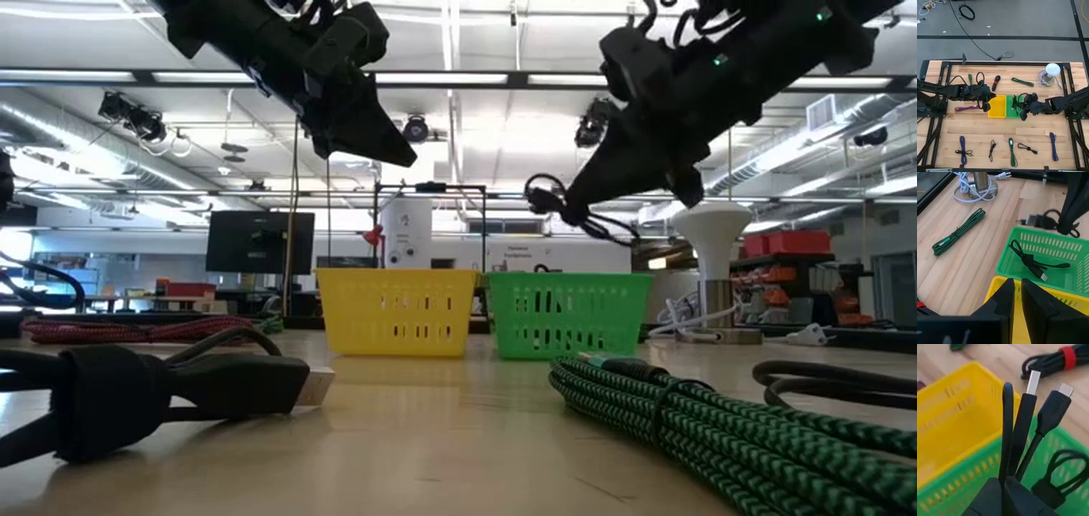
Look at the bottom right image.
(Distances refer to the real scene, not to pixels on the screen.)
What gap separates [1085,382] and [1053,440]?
13.5 centimetres

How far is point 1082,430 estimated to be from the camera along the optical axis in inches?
10.54

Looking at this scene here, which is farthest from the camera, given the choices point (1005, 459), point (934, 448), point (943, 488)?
point (934, 448)

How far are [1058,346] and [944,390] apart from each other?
0.627 ft

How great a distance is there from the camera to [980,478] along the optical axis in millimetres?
213

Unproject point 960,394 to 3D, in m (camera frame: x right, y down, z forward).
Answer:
(-0.053, -0.044, 0.291)

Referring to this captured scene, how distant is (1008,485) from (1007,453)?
2.5 cm

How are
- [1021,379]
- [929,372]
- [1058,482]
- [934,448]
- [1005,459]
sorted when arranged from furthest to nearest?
[929,372], [1021,379], [934,448], [1058,482], [1005,459]

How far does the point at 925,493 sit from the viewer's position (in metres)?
0.184

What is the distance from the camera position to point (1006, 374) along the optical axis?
0.346 m

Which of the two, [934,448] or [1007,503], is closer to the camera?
[1007,503]

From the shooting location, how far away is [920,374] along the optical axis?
1.245ft

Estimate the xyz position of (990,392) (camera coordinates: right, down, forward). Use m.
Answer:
(-0.016, -0.042, 0.277)

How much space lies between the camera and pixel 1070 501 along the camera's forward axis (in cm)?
21.6

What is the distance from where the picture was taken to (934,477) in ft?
0.625

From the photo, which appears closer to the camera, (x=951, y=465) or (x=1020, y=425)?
(x=1020, y=425)

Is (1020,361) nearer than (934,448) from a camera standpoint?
No

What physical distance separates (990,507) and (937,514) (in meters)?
0.151

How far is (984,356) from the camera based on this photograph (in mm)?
380

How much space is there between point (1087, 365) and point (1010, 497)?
0.961ft

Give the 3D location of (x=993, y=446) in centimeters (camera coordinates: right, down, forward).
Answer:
(-0.9, 1.5, 20.3)

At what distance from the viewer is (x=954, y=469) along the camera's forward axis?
0.192m

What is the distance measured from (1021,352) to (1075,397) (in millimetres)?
123
